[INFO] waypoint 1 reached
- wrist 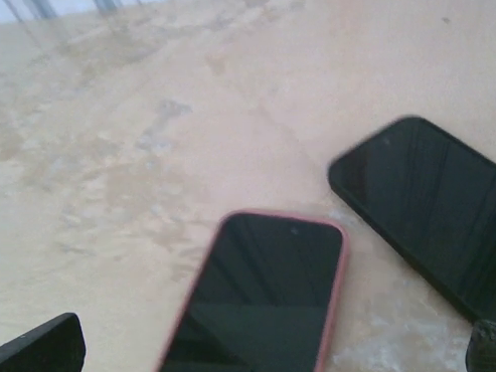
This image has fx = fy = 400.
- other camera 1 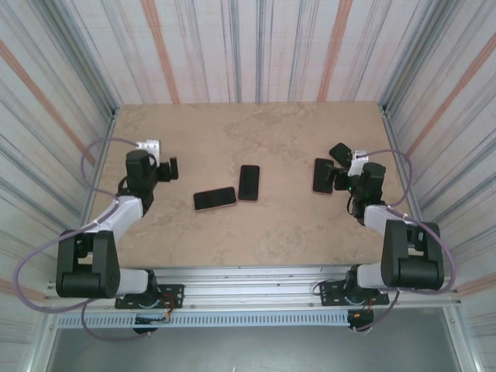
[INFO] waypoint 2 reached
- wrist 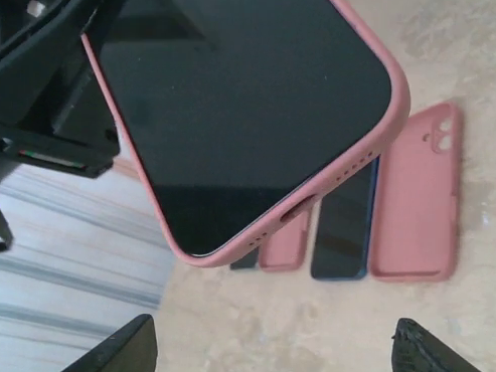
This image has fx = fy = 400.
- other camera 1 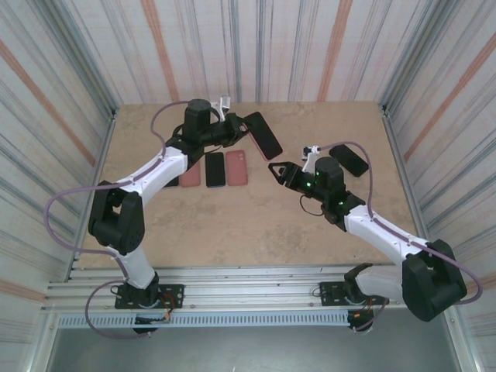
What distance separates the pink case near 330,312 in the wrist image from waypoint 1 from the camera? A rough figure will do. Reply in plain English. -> 176 mm.
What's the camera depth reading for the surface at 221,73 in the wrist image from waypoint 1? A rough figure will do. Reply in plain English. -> Close to 340 mm.
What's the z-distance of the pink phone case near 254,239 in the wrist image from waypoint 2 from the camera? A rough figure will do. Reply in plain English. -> 99 mm from the camera.
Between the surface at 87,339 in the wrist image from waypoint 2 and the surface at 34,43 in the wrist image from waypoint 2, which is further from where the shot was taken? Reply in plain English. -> The surface at 87,339 in the wrist image from waypoint 2 is farther.
